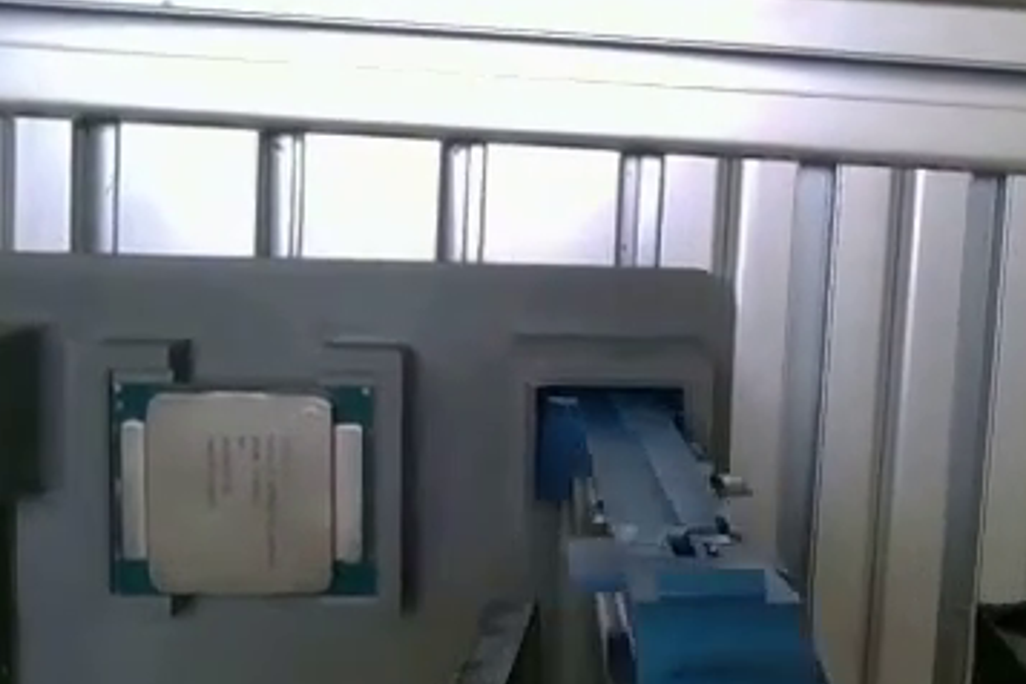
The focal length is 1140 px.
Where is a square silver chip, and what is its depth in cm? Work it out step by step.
Position in the image: (237, 458)
Edge pixels: (239, 392), (239, 593)
Size in the image = 593 - 392 = 201 px
Real size: about 4.2 cm
Distance from the camera = focal length * real size / size in the image = 1140 * 4.2 / 201 = 23.8 cm
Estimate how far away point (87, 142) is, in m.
0.251
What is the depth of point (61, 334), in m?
0.241
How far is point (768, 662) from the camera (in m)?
0.129
